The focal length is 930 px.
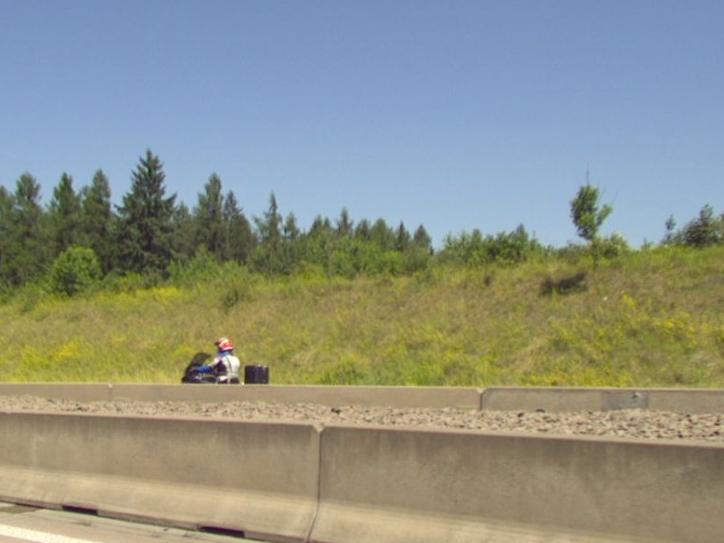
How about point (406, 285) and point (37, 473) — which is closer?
point (37, 473)

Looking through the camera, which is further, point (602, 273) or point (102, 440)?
point (602, 273)

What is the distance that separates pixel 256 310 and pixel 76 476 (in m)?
35.9

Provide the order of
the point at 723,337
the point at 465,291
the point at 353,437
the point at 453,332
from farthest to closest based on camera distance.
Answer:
the point at 465,291 → the point at 453,332 → the point at 723,337 → the point at 353,437

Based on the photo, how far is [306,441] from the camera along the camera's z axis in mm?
7824

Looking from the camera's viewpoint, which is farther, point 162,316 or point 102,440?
point 162,316

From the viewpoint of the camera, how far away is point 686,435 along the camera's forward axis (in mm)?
7390

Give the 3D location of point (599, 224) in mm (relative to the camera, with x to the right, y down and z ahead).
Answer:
(8564, -1594, 35600)

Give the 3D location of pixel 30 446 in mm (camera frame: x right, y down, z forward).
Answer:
(-3701, 1894, 9868)

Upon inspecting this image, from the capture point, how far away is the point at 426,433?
715 centimetres

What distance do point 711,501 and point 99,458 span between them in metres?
5.94

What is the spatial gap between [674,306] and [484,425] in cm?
2626

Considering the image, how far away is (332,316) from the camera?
4115cm

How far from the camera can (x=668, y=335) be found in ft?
102

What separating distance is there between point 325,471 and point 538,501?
189 centimetres

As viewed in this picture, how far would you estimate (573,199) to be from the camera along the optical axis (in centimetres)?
3589

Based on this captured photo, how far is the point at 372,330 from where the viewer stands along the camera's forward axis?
1513 inches

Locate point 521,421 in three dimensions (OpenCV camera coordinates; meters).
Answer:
(1.37, 1.29, 8.25)

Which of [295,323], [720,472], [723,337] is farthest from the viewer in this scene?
[295,323]

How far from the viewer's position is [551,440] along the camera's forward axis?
6.52 metres

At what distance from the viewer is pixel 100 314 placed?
2091 inches

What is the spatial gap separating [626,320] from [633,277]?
9.19 feet

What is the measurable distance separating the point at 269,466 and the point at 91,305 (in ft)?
164
